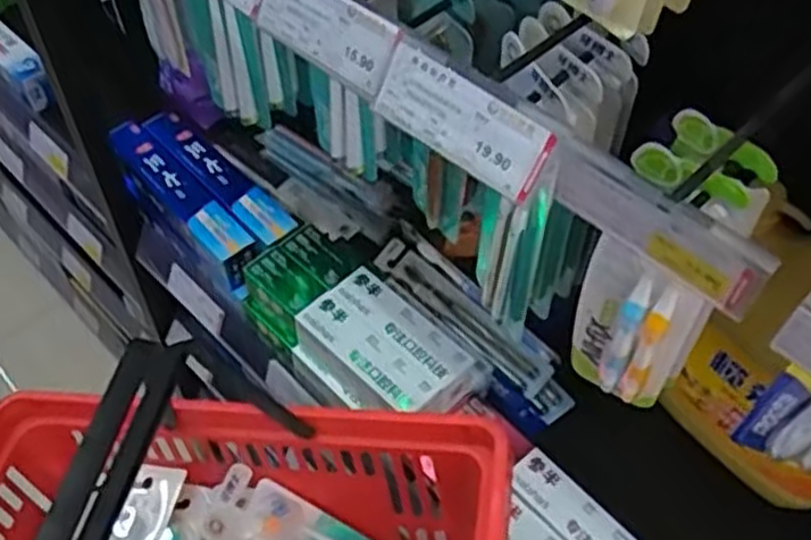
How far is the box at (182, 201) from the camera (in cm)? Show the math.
Opposite edges: (113, 128), (239, 254)
True size ≈ 18.8 cm
Size in the image = sqrt((239 - 113)^2 + (254 - 128)^2) = 178 px
Focal length ≈ 820 px
Distance from the camera = focal length * true size / size in the image = 820 * 18.8 / 178 = 86.6 cm
